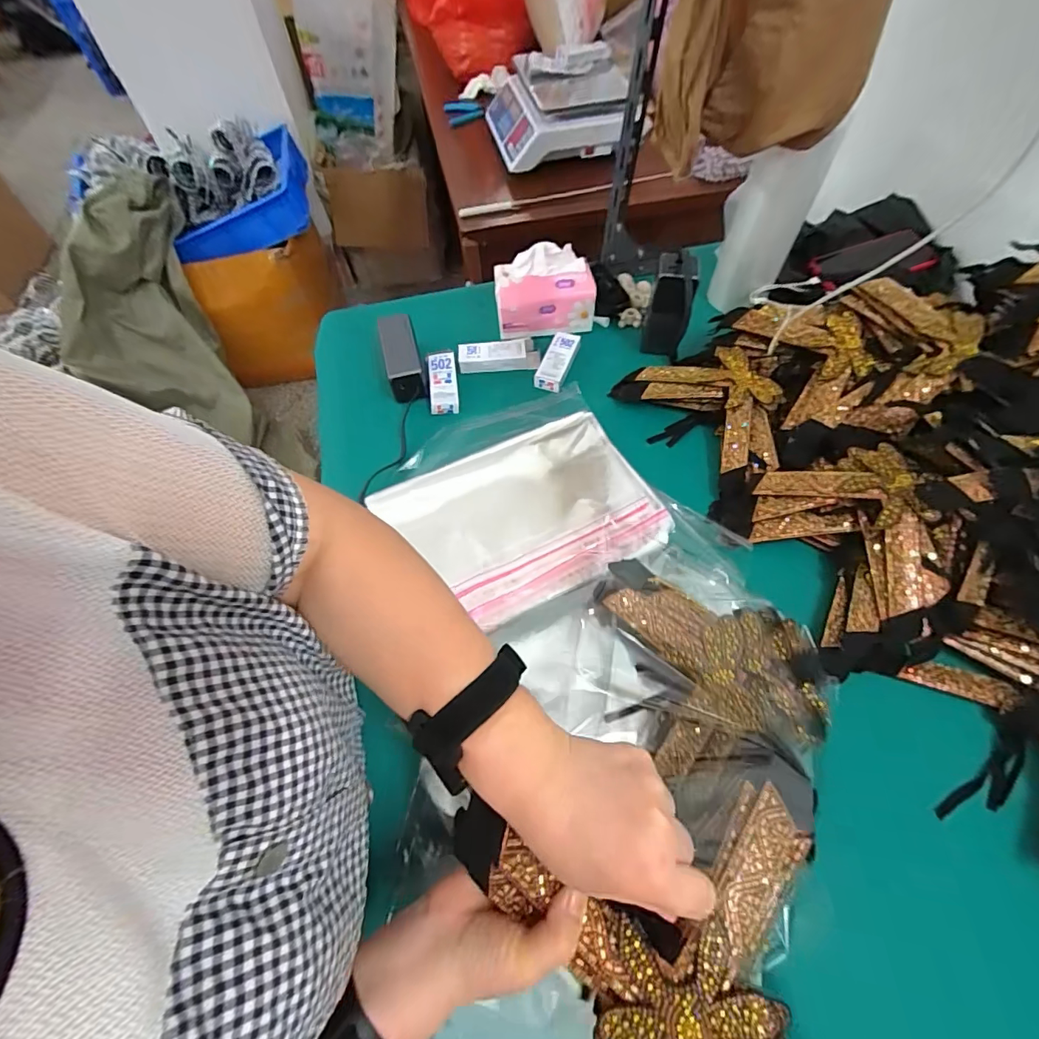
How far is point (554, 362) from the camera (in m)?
0.698
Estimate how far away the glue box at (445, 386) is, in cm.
69.8
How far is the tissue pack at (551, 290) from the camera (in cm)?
73.3
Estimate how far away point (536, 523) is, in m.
0.567
